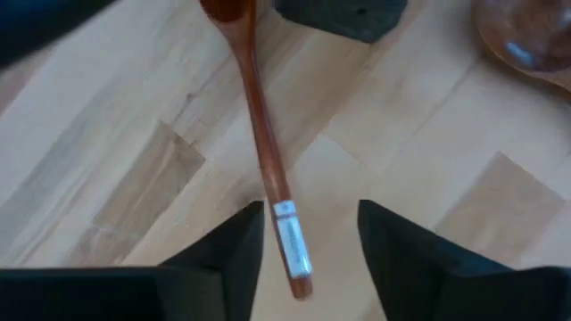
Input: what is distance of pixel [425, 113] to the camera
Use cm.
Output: 17.1 cm
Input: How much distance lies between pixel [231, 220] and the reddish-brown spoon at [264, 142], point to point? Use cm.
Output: 9.0 cm
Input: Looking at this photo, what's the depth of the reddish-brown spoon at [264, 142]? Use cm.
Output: 17.2 cm
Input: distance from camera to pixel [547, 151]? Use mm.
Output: 165 mm
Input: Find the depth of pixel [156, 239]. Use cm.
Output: 18.2 cm
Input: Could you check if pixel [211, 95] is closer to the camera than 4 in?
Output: no
